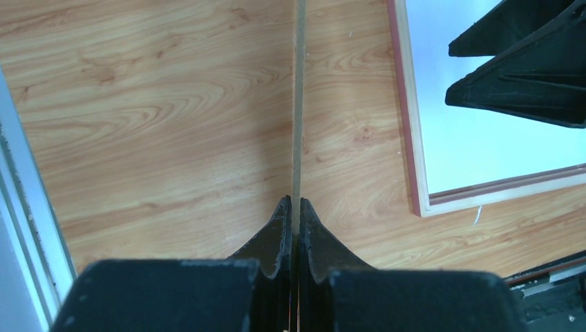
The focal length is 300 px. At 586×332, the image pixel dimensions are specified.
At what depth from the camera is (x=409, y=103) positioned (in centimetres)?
40.1

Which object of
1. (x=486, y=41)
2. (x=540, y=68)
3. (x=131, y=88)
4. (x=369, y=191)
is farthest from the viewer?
(x=369, y=191)

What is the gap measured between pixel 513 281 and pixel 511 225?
0.092 meters

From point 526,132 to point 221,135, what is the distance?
0.443 m

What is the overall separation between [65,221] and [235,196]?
21.2 centimetres

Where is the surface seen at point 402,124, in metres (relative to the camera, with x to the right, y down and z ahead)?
(0.146, -0.063, 0.420)

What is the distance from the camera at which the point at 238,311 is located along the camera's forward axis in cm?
3.1

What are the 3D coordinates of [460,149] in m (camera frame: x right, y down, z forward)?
(0.235, -0.028, 0.431)

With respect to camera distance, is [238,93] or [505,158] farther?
[505,158]

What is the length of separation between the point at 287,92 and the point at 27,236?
1.265ft

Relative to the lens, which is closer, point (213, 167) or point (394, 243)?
point (213, 167)

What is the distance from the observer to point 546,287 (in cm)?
47.6

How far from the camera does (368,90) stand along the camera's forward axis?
16.11 inches

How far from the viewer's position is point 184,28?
370mm

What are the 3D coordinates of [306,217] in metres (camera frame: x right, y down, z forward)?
(0.003, 0.018, 0.113)

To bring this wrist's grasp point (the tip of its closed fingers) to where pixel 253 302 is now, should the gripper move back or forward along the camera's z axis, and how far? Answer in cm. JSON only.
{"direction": "back", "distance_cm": 11.8}

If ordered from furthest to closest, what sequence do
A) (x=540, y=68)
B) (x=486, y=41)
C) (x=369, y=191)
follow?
(x=369, y=191) → (x=486, y=41) → (x=540, y=68)

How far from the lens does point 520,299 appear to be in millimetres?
469

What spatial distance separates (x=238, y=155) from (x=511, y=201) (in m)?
0.416

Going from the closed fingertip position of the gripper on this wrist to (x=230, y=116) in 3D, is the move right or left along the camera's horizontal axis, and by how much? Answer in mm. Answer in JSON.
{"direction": "left", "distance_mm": 87}

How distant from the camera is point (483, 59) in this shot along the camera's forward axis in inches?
16.72

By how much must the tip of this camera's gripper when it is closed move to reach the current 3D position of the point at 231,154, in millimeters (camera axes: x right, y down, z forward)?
(-87, -36, 241)

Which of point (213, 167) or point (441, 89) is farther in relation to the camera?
point (441, 89)

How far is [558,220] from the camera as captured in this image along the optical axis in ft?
1.538

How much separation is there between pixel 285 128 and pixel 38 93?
0.983 ft

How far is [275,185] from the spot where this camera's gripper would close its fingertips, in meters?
0.255

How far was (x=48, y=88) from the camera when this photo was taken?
35.5 centimetres
